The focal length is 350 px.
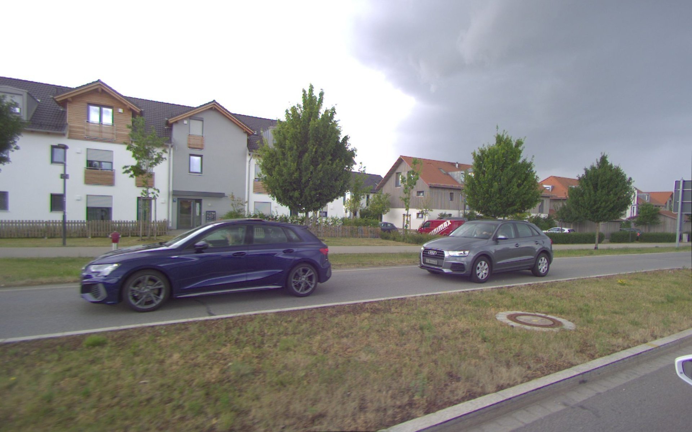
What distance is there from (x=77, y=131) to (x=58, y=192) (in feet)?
12.7

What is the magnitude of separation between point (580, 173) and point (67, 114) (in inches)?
1420

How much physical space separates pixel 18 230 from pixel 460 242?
22.1 meters

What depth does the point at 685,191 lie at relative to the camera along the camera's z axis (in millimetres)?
31095

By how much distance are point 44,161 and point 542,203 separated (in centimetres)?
6356

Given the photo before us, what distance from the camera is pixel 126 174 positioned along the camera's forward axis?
24.0 metres

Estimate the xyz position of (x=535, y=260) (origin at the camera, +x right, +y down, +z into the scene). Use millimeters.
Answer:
(5296, 1152, 10092)

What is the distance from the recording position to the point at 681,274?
9993 millimetres

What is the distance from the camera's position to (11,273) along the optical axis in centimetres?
801

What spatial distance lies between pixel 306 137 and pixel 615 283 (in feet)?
36.5

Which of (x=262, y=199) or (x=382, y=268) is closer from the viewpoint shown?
(x=382, y=268)

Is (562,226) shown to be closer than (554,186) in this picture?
Yes

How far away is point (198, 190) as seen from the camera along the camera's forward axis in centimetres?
2558

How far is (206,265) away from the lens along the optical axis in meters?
5.94

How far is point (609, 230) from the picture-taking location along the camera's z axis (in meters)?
40.0

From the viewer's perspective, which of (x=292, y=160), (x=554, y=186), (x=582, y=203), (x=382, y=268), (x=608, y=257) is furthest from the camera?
(x=554, y=186)

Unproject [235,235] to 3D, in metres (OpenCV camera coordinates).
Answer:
(-2.12, 0.31, 6.64)

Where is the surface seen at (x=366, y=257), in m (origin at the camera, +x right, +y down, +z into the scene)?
(0.72, 1.50, 14.31)

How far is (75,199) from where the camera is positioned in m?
22.7

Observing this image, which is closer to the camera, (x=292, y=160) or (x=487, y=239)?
(x=487, y=239)

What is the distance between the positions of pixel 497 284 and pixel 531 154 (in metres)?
15.4

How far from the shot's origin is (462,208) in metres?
48.5

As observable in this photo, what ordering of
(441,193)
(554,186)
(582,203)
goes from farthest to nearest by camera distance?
(554,186) → (441,193) → (582,203)
